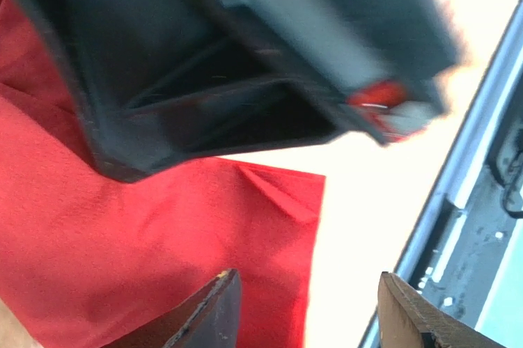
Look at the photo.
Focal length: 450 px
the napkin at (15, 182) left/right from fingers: Left 76 mm.
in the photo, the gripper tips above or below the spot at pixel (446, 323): Above.
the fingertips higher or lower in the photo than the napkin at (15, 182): Lower.
